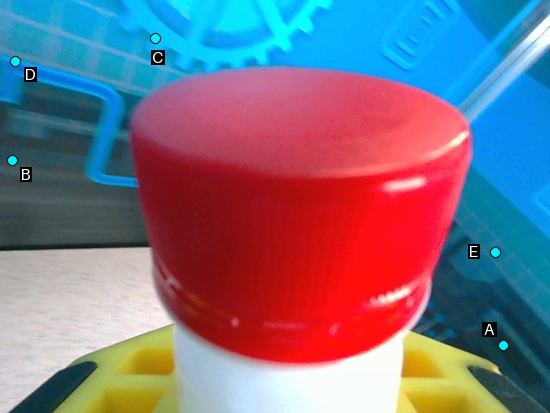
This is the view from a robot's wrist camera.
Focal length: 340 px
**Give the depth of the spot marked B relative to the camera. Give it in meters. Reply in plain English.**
I'd estimate 0.395 metres.

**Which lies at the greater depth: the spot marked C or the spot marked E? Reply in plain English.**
Farther: the spot marked E

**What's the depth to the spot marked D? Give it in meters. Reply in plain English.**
Roughly 0.324 metres.

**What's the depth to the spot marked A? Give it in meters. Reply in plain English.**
Maybe 0.664 metres.

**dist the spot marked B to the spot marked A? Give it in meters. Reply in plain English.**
I'd say 0.882 metres.

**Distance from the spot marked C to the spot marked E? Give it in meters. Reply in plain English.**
Best guess: 0.722 metres.

